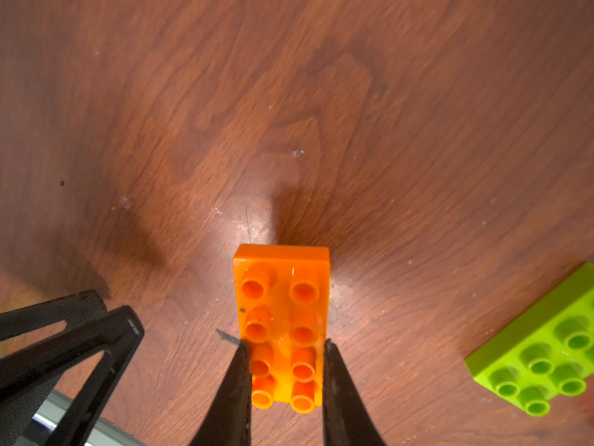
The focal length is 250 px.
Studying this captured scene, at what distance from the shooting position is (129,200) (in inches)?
4.45

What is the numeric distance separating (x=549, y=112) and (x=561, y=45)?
18 mm

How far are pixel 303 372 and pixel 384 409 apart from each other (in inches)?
3.31

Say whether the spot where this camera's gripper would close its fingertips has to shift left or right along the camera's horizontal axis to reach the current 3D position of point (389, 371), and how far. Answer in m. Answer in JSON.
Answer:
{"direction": "right", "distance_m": 0.050}

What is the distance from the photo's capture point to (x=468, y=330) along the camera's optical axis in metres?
0.12

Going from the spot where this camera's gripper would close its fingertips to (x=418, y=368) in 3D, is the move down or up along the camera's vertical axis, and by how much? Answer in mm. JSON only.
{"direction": "down", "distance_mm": 20}

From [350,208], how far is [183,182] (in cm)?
7.2

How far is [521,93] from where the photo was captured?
3.29 inches

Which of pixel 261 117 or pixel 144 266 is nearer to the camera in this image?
pixel 261 117

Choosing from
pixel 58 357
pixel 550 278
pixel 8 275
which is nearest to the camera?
pixel 58 357

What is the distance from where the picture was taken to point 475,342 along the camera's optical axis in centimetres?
12.1

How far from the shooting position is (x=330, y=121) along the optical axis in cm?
9.2

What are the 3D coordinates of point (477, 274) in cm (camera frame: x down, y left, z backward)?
(2.0, -7.6, -10.8)

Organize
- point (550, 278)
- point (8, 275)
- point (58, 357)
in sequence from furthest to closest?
point (8, 275)
point (550, 278)
point (58, 357)

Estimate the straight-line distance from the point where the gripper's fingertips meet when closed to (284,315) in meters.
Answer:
0.02

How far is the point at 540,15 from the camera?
76mm

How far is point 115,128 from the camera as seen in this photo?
10.2 cm

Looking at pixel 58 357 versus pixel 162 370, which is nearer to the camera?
pixel 58 357

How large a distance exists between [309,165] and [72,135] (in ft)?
0.34

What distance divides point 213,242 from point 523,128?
0.416ft

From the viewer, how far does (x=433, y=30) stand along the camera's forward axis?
0.261 feet

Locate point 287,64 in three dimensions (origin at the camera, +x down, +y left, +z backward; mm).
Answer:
(-52, 4, -87)

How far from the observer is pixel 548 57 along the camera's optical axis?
0.260 feet

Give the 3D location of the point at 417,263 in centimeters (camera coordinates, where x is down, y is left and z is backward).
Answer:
(1.6, -5.2, -10.9)

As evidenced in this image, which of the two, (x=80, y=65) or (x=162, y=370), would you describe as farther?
(x=162, y=370)

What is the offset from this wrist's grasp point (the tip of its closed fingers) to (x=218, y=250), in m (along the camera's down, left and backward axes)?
(-0.037, 0.036, -0.022)

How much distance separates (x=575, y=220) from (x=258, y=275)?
0.12 meters
